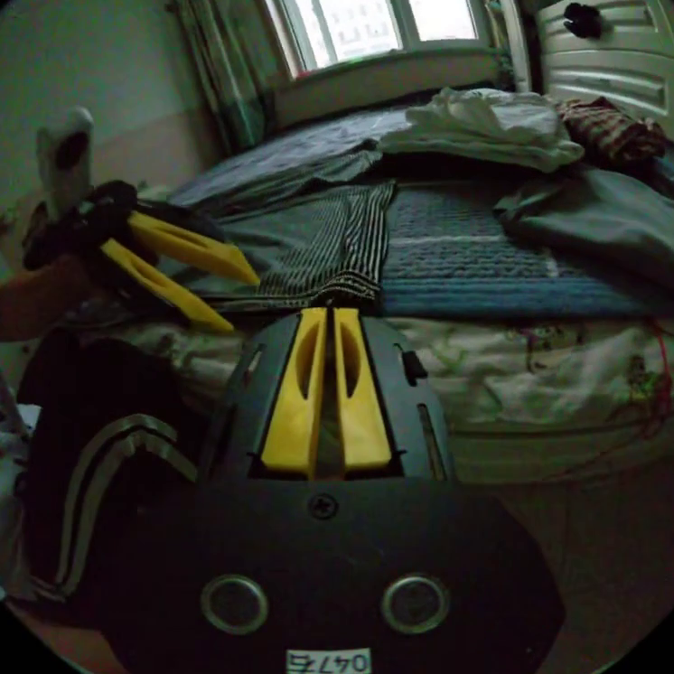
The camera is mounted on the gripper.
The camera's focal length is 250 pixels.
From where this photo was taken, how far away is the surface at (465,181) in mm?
about 612 mm
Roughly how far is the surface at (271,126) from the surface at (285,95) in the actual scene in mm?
about 536 mm
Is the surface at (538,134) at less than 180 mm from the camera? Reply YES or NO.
NO
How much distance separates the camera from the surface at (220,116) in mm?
about 2368 mm
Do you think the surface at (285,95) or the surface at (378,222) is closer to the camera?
the surface at (378,222)
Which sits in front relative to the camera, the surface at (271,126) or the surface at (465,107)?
the surface at (465,107)
